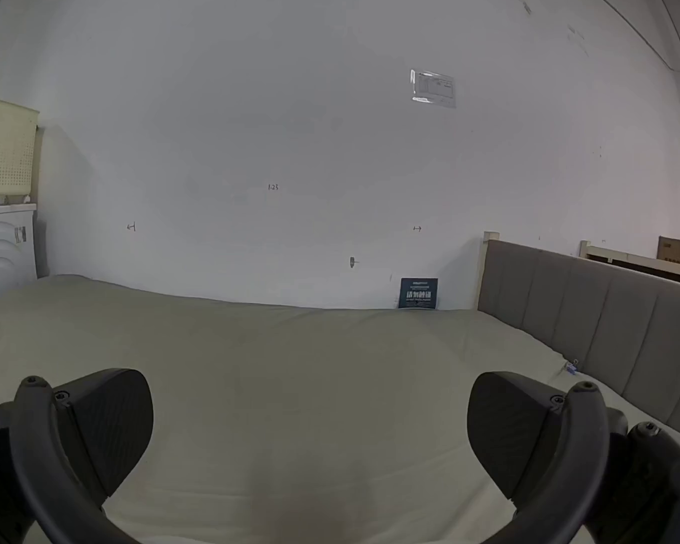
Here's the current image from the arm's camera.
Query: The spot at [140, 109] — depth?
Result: 88.8 cm.
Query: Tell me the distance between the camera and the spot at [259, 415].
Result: 48.2 cm.
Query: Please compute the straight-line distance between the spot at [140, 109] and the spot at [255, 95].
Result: 54.4 cm.
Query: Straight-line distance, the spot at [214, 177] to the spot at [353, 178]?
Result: 56.2 cm.
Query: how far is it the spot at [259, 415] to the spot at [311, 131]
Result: 99.0 cm.
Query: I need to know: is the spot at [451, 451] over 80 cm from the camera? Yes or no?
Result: No.
